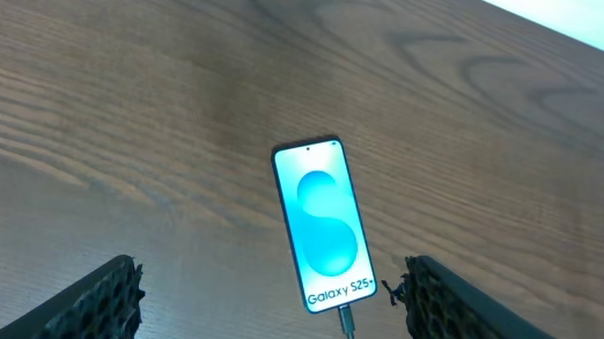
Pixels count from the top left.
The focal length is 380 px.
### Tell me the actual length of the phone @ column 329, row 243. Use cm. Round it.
16 centimeters

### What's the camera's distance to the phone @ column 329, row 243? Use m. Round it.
0.36 meters

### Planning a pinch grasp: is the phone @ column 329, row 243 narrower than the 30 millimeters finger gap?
No

